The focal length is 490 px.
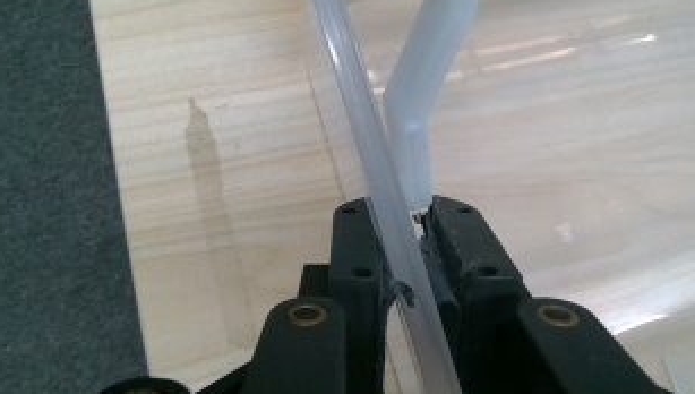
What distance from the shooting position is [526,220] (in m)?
0.178

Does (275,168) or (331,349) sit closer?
(331,349)

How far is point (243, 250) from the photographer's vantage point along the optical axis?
0.561 feet

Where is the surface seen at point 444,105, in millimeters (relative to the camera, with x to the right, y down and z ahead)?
(37, -34, 185)

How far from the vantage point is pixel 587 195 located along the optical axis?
18.1 centimetres

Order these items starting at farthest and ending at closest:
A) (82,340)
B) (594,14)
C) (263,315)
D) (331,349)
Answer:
(82,340), (594,14), (263,315), (331,349)

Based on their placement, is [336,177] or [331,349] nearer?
[331,349]

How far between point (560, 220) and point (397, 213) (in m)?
0.111

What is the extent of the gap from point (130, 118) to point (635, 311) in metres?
0.195

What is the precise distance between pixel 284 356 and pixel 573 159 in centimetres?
15.6

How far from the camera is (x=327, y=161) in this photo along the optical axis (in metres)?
0.179

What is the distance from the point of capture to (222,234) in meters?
0.172

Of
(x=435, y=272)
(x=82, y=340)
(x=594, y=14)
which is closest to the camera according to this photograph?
(x=435, y=272)

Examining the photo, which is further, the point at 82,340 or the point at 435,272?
the point at 82,340

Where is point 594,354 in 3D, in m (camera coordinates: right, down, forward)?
(0.033, 0.021, 0.063)

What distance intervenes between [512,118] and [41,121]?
2.718 feet

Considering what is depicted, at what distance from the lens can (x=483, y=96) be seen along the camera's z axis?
0.186m

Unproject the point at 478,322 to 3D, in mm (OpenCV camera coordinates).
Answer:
(21, 21, 79)

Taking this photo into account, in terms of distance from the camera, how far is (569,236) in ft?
0.583

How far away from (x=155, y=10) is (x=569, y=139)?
0.163 meters

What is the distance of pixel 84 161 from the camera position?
2.591ft

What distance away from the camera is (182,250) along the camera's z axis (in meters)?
0.170

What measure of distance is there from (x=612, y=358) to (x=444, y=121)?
131 mm
